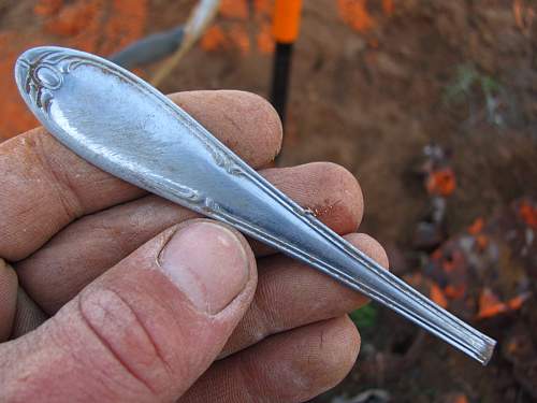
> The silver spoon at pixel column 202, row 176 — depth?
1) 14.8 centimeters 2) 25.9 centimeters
1
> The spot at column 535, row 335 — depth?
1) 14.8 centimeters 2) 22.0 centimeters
2
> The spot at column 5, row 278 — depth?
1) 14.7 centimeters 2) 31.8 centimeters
1
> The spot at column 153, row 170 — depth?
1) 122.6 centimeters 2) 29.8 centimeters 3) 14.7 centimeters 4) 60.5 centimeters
3
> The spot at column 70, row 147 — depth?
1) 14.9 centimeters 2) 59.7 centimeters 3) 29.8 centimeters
1
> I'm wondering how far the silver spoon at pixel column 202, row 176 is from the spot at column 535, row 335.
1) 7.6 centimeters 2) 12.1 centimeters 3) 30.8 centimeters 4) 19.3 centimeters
2
